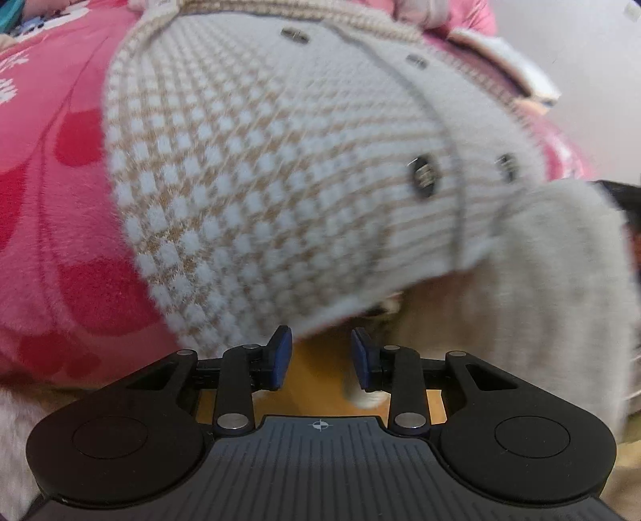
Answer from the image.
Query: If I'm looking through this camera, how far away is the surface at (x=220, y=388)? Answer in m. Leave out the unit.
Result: 0.074
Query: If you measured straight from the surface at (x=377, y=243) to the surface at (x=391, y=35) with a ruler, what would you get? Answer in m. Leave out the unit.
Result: 0.427
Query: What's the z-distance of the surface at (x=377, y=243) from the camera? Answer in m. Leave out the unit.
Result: 0.152
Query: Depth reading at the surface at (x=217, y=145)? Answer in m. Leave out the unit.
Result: 0.120
